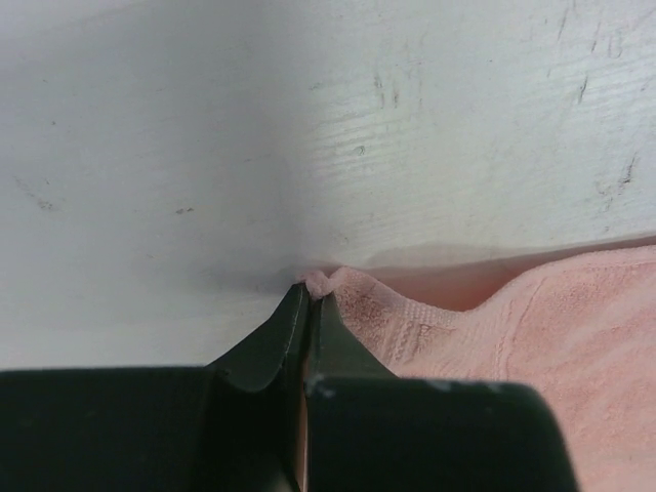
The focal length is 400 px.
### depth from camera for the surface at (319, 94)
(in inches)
It's roughly 4.3 in from the lens.

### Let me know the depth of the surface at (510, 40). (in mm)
Roughly 109 mm.

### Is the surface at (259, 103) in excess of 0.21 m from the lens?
No.

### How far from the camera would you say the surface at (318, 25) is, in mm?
100 mm from the camera.

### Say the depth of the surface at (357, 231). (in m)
Roughly 0.139 m.

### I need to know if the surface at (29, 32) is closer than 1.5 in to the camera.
No.

